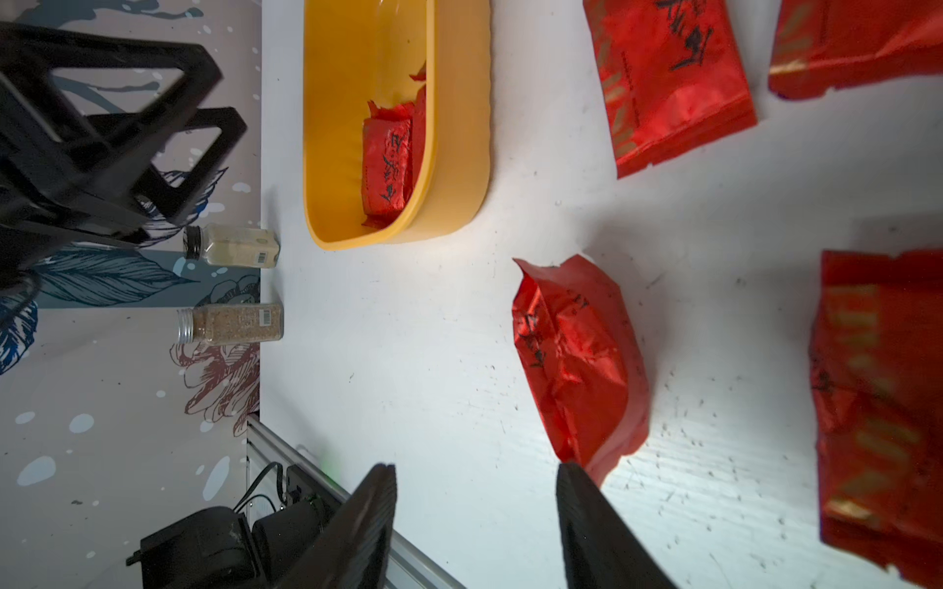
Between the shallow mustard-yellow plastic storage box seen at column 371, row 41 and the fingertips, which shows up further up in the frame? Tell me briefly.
The shallow mustard-yellow plastic storage box seen at column 371, row 41 is further up in the frame.
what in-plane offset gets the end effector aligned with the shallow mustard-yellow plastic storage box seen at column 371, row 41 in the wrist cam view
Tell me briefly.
I'd say 3.7 inches left and 5.6 inches up.
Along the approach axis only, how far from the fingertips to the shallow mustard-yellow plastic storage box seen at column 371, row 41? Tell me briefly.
The shallow mustard-yellow plastic storage box seen at column 371, row 41: 11.6 inches.
